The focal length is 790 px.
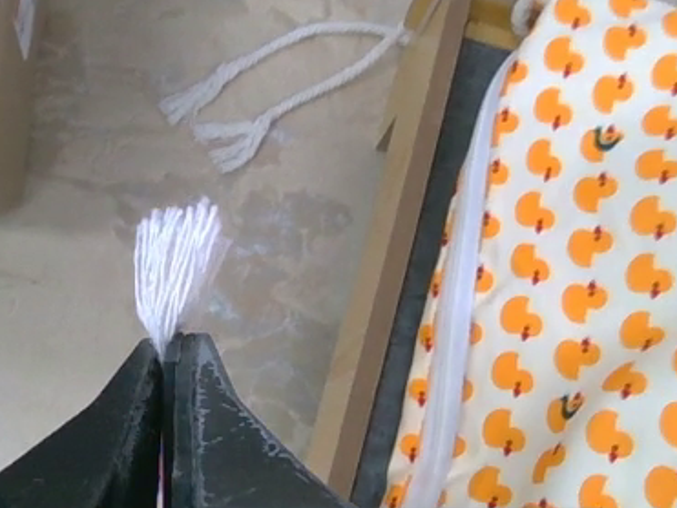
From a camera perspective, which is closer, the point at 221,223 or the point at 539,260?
the point at 539,260

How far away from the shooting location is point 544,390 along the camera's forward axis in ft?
0.97

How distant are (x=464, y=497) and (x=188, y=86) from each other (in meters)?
0.27

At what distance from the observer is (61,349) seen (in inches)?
15.06

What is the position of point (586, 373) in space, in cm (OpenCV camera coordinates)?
(8.7, 4.2, 29.8)

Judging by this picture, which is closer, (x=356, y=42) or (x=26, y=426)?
(x=26, y=426)

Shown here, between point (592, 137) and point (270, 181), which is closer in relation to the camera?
point (592, 137)

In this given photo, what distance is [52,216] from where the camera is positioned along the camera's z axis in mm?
399

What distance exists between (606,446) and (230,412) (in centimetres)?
20.1

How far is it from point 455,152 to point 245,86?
150mm

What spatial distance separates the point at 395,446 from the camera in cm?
30.4

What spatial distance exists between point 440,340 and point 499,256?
40 millimetres

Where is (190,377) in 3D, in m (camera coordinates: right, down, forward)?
(-0.022, 0.018, 0.116)

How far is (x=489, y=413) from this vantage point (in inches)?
11.56

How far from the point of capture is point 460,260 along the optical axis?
12.34 inches

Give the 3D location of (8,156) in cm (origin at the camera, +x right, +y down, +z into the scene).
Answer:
(-15.6, -4.6, 34.9)

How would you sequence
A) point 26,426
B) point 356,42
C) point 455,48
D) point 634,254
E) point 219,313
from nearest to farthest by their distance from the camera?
point 634,254 → point 455,48 → point 26,426 → point 219,313 → point 356,42

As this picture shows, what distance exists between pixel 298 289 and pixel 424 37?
0.14 metres

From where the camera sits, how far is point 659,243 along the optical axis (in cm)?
30.1

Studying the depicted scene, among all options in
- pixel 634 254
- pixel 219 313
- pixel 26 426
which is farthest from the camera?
pixel 219 313

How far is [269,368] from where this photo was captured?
1.318ft

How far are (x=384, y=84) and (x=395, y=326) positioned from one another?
0.19 m

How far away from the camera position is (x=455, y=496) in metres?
0.28
